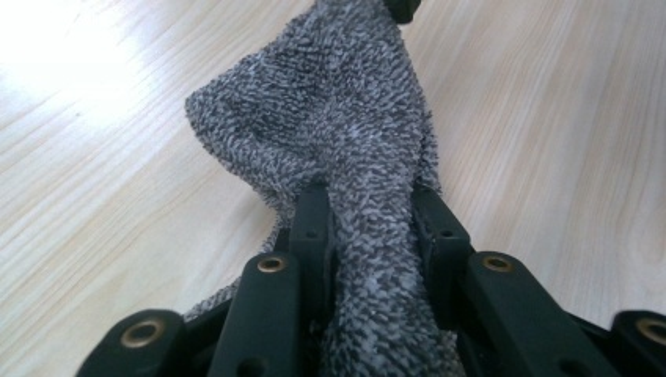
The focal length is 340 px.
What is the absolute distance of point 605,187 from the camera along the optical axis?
16.5cm

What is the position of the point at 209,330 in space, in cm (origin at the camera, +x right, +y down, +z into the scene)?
(-2.4, 2.7, 6.5)

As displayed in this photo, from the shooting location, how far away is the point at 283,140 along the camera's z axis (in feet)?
0.37

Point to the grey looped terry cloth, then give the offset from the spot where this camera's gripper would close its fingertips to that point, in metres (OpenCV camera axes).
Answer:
[346,118], offset (-0.006, -0.027, -0.017)

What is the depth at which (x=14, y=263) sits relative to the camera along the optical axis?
0.469 feet

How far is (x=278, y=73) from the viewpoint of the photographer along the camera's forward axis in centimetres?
10.7

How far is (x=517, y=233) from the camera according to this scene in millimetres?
153

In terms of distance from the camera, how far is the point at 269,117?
0.11m

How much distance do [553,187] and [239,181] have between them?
5.97 inches

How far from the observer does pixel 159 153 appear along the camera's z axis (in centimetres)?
17.1

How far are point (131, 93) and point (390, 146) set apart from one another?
167 mm

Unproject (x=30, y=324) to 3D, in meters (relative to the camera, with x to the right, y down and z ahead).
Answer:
(-0.117, 0.053, 0.131)

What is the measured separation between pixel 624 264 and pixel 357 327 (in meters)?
0.14

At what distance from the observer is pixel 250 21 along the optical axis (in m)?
0.22

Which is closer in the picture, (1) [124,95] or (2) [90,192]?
(2) [90,192]

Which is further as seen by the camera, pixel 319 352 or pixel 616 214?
pixel 616 214

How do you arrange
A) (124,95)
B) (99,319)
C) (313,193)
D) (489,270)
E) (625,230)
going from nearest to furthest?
1. (489,270)
2. (313,193)
3. (99,319)
4. (625,230)
5. (124,95)

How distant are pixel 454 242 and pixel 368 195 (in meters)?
0.02
